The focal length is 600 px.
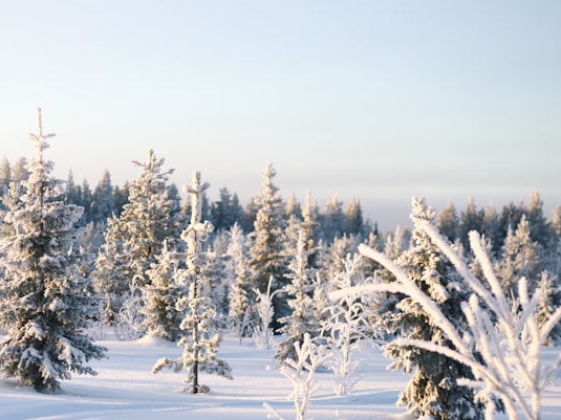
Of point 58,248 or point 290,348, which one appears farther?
point 290,348

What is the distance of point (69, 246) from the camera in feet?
53.7

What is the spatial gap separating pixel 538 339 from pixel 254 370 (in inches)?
935

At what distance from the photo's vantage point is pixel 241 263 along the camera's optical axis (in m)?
42.9

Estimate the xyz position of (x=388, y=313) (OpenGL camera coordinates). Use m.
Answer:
(2.54, -2.52, -14.72)

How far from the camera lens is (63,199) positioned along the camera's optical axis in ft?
52.9

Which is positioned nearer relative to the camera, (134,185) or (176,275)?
(176,275)

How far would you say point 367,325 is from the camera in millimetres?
20582

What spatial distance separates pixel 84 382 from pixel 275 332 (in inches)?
994

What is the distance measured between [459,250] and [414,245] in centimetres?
997

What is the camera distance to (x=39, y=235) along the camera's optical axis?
51.3 ft

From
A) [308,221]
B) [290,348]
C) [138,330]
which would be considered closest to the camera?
[290,348]

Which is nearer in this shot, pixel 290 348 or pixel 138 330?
pixel 290 348

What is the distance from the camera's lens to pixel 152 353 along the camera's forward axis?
28.6 meters

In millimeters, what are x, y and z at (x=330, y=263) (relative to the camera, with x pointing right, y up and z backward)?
(5837, -6510, -72875)

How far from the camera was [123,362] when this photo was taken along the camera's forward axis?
24724mm

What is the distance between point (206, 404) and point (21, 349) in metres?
5.24

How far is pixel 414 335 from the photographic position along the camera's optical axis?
14.1 m

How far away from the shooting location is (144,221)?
137ft

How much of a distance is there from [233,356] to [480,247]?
27946 millimetres

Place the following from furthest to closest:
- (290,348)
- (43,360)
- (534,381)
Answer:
(290,348) > (43,360) > (534,381)

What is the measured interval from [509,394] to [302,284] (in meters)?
25.7

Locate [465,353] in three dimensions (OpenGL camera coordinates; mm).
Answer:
(1016, -810, -3474)
